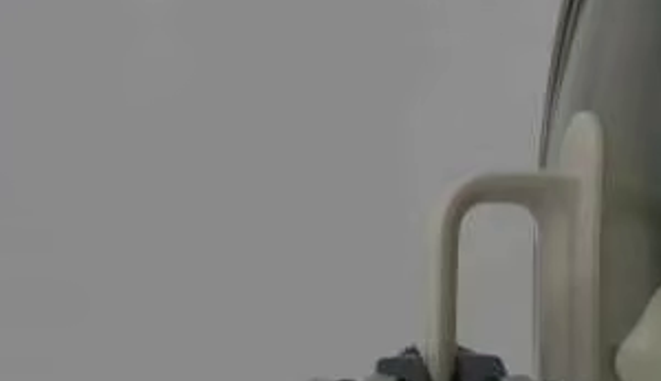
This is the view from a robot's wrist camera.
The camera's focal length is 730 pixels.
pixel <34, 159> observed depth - 579 millimetres
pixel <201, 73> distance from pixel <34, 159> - 143 millimetres
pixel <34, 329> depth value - 553 millimetres
